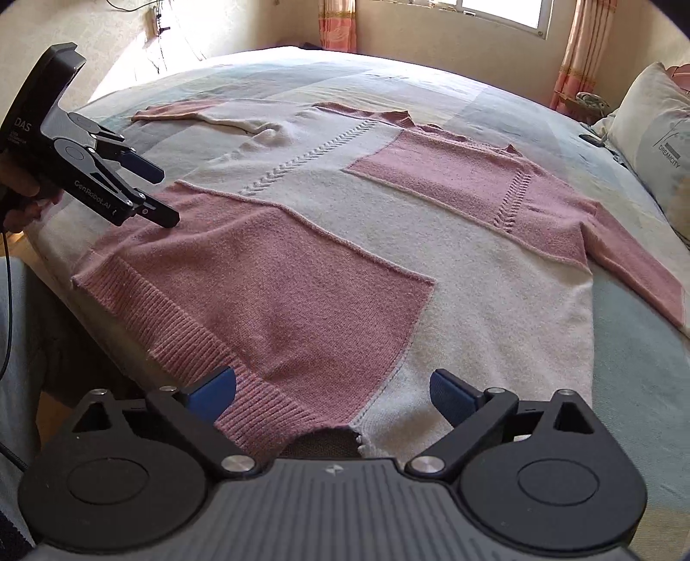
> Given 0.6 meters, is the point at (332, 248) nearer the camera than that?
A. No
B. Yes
B.
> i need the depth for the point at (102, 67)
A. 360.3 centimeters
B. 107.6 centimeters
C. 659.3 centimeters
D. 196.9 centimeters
B.
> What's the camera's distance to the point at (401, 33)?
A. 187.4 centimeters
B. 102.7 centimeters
A.
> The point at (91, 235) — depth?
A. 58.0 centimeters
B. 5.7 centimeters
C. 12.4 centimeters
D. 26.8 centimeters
D.
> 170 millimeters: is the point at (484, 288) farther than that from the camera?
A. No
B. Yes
B.
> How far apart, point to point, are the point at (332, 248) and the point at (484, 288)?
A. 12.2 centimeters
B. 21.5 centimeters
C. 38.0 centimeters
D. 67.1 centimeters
A.
